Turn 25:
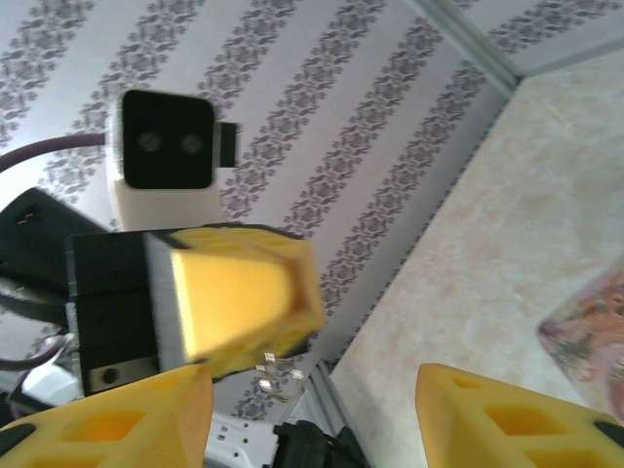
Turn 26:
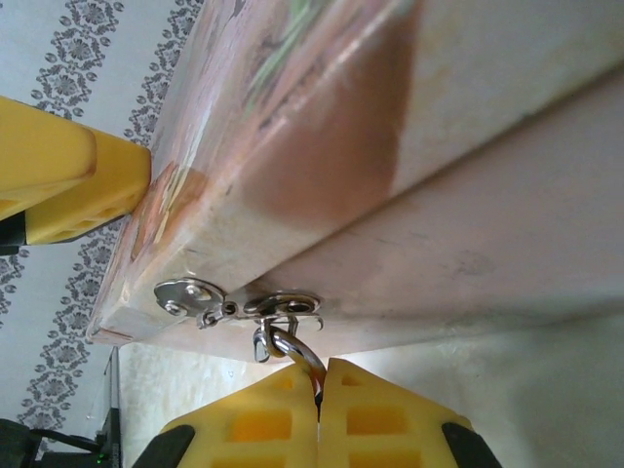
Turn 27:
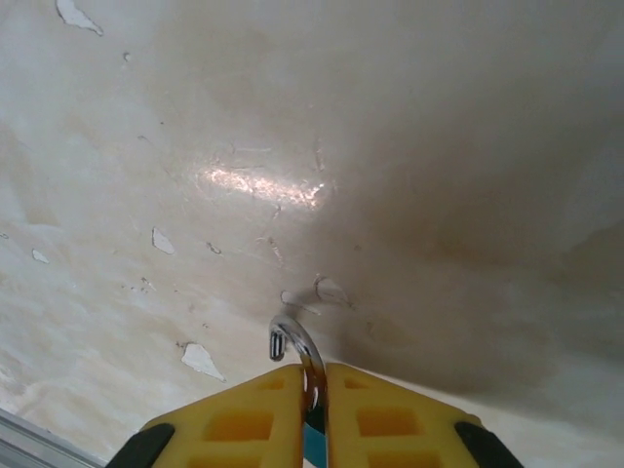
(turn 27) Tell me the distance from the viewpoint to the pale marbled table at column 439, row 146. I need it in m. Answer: 0.067
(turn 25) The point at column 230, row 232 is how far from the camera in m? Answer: 0.151
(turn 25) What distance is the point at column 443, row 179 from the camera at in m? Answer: 0.830
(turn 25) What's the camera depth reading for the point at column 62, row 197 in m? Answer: 0.676
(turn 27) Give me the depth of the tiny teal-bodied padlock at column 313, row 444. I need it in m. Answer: 0.090
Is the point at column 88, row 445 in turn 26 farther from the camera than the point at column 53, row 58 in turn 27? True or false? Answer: true
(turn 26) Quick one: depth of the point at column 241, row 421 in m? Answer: 0.070
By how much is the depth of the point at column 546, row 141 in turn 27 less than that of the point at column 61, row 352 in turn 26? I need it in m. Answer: 0.574
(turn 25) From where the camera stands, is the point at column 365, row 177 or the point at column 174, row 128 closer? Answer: point at column 174, row 128
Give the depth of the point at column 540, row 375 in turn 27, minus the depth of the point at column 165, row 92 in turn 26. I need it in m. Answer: -0.570
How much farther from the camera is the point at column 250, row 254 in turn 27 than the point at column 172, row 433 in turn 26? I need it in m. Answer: 0.033
